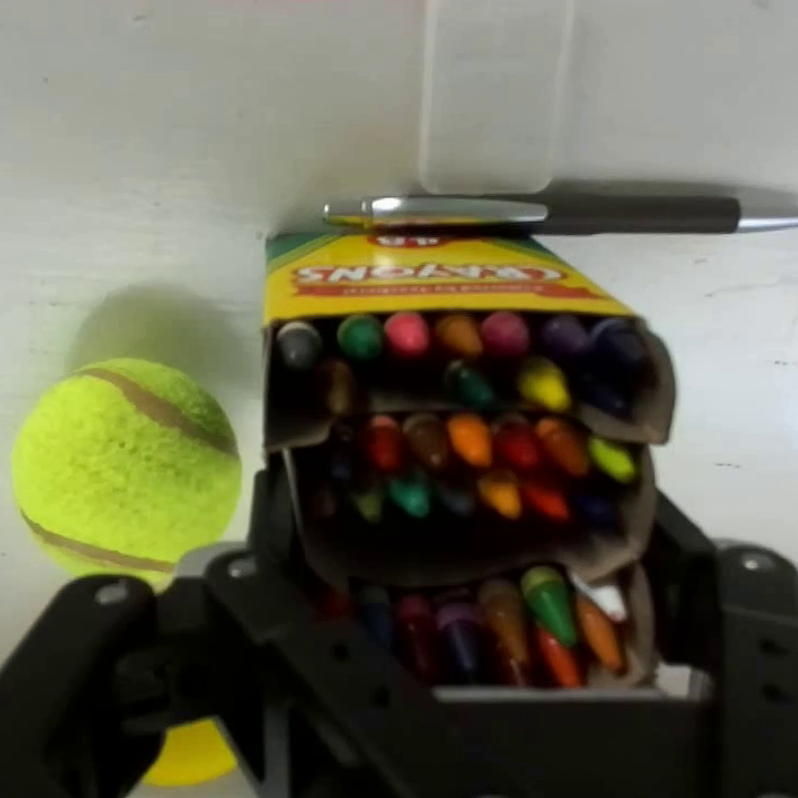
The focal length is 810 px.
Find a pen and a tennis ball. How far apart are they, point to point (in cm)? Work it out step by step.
Pen: at (638, 215), depth ~ 21.7 cm
Tennis ball: at (128, 471), depth ~ 20.1 cm
Difference across the image ~ 14.9 cm
Depth difference = 21.7 - 20.1 = 1.6 cm
Total distance = sqrt(difference across the image**2 + depth difference**2) = sqrt(14.9**2 + 1.6**2) = 15.0 cm
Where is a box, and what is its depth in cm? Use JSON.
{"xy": [439, 270], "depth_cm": 18.2}
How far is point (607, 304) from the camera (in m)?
0.155
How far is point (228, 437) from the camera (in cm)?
22.4
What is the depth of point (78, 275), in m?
0.232
